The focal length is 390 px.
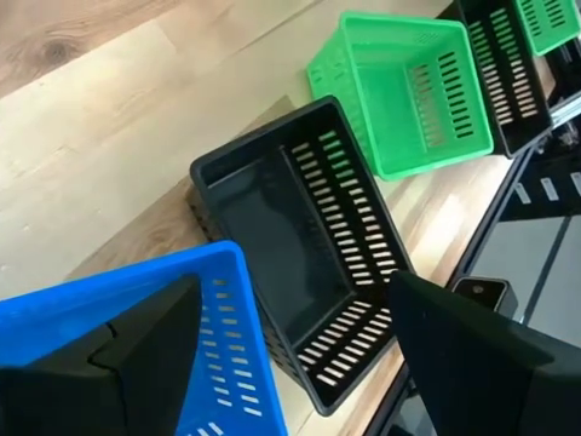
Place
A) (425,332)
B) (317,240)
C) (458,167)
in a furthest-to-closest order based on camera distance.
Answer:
1. (458,167)
2. (317,240)
3. (425,332)

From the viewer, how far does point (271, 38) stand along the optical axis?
0.29 metres

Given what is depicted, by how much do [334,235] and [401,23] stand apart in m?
0.16

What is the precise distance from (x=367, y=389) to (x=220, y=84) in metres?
0.25

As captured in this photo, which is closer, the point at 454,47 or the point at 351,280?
the point at 351,280

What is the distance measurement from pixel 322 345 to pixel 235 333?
0.09 metres

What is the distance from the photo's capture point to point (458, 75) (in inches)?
13.86

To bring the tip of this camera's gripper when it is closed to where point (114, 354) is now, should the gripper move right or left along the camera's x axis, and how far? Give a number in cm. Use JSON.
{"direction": "left", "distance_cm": 2.9}

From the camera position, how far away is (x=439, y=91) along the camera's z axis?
36.6 cm

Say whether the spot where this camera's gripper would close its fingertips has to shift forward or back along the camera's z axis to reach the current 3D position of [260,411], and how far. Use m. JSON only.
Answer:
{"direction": "forward", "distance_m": 0.085}

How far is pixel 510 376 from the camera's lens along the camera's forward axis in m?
0.07

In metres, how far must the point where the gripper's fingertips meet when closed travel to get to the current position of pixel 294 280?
0.17

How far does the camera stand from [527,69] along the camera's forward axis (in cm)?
42.6

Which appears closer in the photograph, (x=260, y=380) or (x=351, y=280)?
(x=260, y=380)

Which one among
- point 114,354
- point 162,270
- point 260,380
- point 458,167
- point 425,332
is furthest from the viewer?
point 458,167

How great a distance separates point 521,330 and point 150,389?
6.8cm

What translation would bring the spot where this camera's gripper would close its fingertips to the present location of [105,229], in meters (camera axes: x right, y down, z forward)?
(-0.102, -0.014, 0.097)

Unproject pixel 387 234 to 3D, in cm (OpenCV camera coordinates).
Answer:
(6.4, 1.1, 26.7)

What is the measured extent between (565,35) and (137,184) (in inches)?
21.21

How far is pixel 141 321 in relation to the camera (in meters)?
0.07

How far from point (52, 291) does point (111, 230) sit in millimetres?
76

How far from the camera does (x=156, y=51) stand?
23.7cm

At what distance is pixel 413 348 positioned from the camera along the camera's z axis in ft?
0.31

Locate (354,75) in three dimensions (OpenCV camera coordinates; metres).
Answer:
(0.041, -0.093, 0.260)

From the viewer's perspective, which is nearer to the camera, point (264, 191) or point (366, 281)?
point (264, 191)

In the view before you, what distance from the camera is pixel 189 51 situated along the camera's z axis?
25.0cm

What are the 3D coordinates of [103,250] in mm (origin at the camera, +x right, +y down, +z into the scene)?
(-102, 17, 205)
